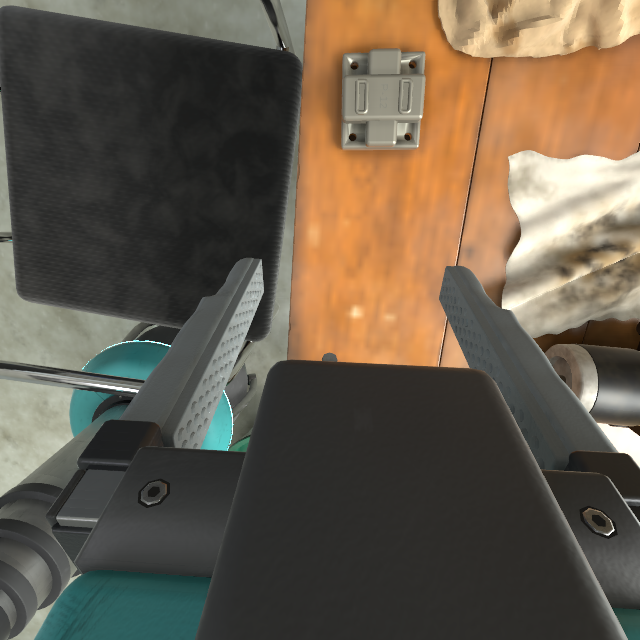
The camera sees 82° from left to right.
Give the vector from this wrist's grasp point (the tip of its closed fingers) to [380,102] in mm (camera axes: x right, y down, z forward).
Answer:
(25, -122, 70)

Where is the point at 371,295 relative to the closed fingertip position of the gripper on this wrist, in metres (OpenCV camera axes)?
(0.027, -0.001, 0.126)

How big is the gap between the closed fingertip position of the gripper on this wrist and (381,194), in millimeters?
131

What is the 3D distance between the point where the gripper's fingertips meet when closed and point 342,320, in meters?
0.134

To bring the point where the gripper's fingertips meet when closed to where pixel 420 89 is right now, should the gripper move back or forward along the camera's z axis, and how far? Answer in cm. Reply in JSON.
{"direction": "forward", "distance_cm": 6.7}

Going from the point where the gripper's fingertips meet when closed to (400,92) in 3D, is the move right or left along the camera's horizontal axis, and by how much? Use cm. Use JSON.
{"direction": "right", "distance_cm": 3.7}

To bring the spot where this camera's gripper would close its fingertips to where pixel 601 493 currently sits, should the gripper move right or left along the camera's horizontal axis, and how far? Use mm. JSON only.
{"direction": "right", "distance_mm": 30}

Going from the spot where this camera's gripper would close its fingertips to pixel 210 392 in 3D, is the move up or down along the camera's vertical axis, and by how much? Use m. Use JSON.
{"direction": "down", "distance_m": 0.039}

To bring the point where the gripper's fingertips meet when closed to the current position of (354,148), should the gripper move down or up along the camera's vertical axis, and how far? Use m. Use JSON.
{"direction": "up", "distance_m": 0.101}

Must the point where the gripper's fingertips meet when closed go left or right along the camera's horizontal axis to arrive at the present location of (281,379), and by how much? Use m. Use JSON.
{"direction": "left", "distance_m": 0.019}

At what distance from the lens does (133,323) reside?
113.2cm

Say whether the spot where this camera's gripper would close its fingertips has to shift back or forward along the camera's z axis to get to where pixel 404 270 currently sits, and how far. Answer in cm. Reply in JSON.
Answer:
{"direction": "forward", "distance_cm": 11.8}

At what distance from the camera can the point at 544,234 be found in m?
0.265

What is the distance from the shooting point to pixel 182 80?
526 millimetres

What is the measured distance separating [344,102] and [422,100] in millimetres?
50

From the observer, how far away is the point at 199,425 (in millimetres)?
95

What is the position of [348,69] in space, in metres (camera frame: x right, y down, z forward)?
(0.019, -0.166, 0.242)

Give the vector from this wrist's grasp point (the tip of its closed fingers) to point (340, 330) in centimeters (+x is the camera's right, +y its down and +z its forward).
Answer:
(0.3, 2.7, 13.5)

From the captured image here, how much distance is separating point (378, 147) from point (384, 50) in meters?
0.055

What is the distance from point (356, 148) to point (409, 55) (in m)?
0.064
